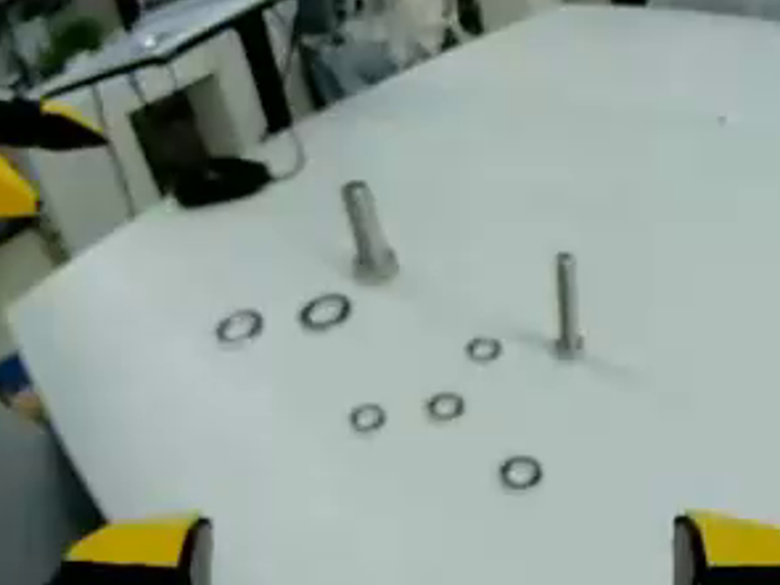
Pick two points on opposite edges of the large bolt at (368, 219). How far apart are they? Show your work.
Physical size: about 6.9 cm
Edges: (362, 182), (378, 282)
Size in pixels = sqrt((378 - 362)^2 + (282 - 182)^2) = 101 px
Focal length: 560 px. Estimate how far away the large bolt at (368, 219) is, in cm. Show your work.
Depth = focal length * physical size / size in pixels = 560 * 6.9 / 101 = 38.3 cm
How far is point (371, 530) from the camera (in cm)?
22.5
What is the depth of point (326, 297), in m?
0.375
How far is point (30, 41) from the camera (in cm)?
386.1
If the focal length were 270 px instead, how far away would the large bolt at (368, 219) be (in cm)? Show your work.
Depth = focal length * physical size / size in pixels = 270 * 6.9 / 101 = 18.4 cm
